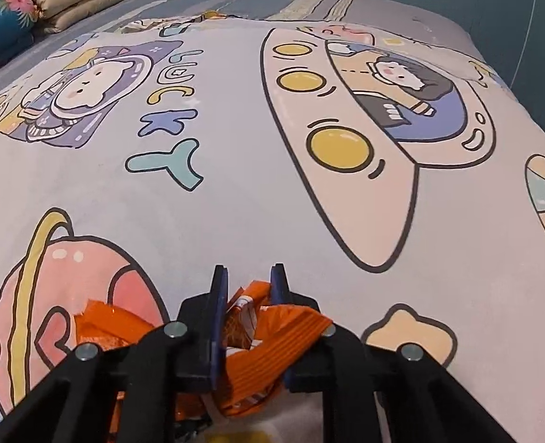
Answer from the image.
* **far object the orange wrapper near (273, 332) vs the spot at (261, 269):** the spot at (261, 269)
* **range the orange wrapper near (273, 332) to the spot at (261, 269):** 0.072 m
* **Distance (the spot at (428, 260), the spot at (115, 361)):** 0.149 m
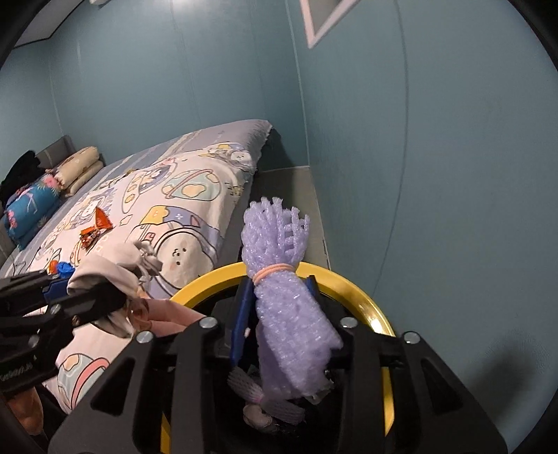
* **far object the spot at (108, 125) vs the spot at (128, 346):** the spot at (108, 125)
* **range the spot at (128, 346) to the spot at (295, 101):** 1.665 m
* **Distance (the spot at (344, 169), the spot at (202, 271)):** 0.386 m
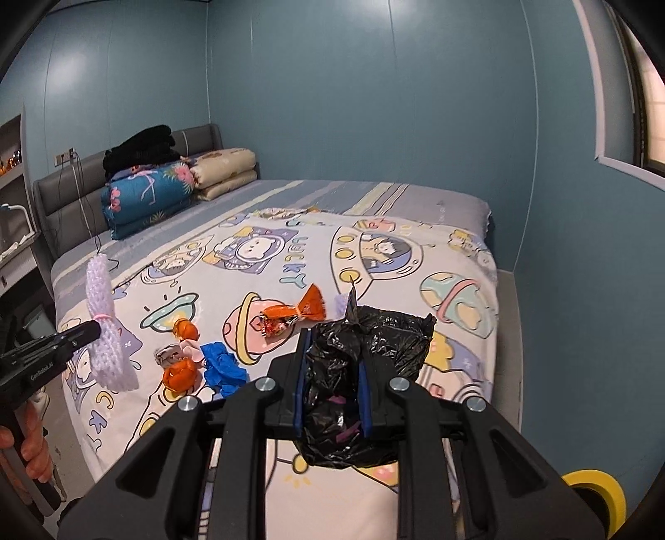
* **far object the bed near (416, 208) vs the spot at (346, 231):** the bed near (416, 208)
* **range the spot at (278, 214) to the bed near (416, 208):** 0.607 m
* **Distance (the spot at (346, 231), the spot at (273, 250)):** 0.225 m
